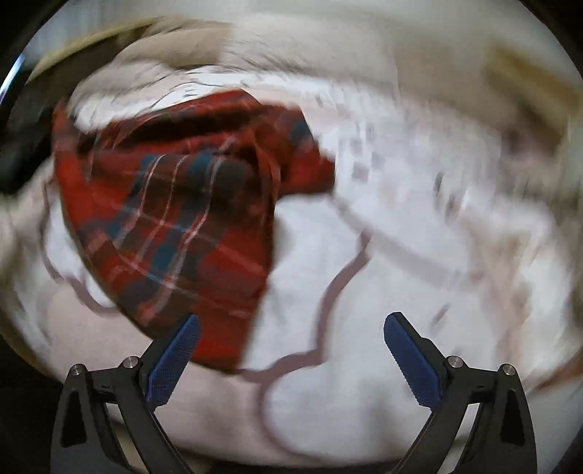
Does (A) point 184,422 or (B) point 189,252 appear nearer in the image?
(A) point 184,422

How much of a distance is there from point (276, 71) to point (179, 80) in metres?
0.37

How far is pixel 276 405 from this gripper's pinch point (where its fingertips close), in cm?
8.9

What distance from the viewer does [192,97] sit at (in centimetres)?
47.4

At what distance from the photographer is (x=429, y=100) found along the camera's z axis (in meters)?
0.73

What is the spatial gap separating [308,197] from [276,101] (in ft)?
1.27

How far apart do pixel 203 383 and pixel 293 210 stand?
8.07 inches

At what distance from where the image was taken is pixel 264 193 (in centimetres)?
23.3

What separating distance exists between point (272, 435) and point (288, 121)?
0.39 metres

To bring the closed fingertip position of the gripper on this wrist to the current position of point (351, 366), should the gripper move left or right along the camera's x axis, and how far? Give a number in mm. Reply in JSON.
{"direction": "right", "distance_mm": 49}

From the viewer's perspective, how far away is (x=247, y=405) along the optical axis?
14.2 cm

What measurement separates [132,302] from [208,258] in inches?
3.58

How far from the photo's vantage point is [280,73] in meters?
0.64

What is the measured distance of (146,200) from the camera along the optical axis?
218mm

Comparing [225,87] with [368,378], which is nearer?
[368,378]

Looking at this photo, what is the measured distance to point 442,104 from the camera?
734mm

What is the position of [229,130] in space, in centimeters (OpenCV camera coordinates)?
(-10.3, -19.1, 31.6)

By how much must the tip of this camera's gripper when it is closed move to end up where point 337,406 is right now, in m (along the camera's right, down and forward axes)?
(0.035, 0.091, 0.018)

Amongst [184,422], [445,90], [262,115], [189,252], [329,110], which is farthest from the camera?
[445,90]

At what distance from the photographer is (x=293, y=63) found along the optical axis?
0.63m

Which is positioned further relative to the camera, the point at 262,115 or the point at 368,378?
the point at 262,115

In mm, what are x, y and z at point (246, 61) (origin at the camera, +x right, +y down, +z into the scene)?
(-175, -699, 606)

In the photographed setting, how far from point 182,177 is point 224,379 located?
0.21 metres

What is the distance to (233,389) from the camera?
0.487 feet

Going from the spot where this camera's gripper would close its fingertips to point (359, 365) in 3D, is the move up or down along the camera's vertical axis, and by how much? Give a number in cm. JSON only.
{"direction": "down", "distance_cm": 6.3}

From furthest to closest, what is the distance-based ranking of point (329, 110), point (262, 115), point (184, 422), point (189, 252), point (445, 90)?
point (445, 90)
point (329, 110)
point (262, 115)
point (189, 252)
point (184, 422)

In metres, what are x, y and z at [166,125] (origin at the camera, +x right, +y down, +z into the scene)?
(-0.202, -0.198, 0.277)
